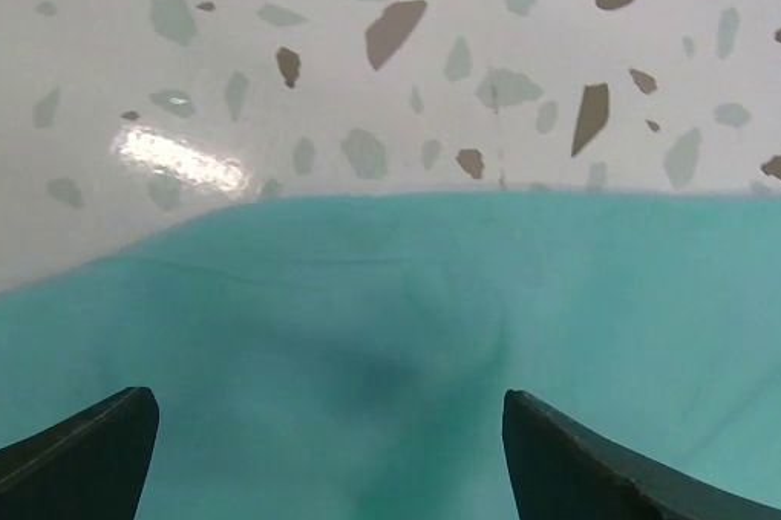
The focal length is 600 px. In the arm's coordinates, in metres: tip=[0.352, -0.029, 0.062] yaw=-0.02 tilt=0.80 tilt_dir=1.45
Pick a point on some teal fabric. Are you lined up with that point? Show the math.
Teal fabric: pixel (328, 347)
Going straight down, the gripper lands at: (318, 372)
Gap right in the image ≈ 0.004 m
Gap up in the image ≈ 0.008 m
Image right, in the arm's axes = (cos(yaw), sin(yaw)) = (cos(-0.02), sin(-0.02)) = (1.000, -0.020)
Image up, in the arm's axes = (-sin(yaw), cos(yaw)) = (0.020, 1.000)
Move = gap right × image right + gap up × image up = 0.004 × (1.000, -0.020) + 0.008 × (0.020, 1.000) = (0.004, 0.008) m
New position = tip + move = (0.352, -0.029) + (0.004, 0.008) = (0.356, -0.021) m
Length of the move = √(0.004² + 0.008²) = 0.009 m
Lined up (within 0.02 m)? 0.009 < 0.02, so yes
